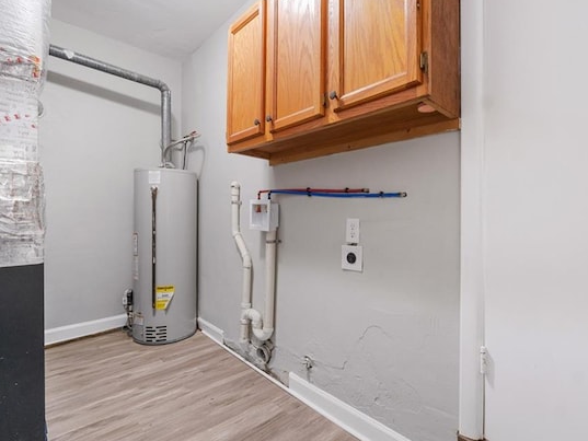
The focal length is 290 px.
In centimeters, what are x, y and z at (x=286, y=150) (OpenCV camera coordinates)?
(-4, -43, 182)

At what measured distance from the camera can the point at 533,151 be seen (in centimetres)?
97

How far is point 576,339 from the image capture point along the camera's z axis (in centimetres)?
89

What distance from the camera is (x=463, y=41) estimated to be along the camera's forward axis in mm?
1085

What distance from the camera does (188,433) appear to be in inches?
58.8

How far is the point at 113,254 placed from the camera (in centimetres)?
286

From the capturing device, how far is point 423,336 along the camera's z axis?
1232mm

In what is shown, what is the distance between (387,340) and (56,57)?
124 inches

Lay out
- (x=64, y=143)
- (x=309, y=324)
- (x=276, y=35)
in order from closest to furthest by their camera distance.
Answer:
(x=276, y=35)
(x=309, y=324)
(x=64, y=143)

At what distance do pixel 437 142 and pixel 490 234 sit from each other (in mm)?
424

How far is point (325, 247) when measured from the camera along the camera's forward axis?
5.42ft

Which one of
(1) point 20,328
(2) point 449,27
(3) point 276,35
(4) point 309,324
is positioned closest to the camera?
(1) point 20,328

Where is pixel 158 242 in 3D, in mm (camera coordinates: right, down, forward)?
(-1131, 185, 2564)

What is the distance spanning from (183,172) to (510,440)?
8.91ft

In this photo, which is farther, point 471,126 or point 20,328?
point 471,126

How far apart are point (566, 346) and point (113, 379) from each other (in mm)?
2400

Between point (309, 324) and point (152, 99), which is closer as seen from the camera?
point (309, 324)

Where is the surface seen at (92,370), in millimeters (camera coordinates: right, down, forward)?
(-1354, 1017, 2102)

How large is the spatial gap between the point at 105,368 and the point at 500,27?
2.91 meters

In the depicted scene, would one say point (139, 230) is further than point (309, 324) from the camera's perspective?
Yes

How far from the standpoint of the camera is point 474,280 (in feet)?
3.51

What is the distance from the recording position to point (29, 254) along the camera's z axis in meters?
0.88

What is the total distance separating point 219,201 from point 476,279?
2060 millimetres
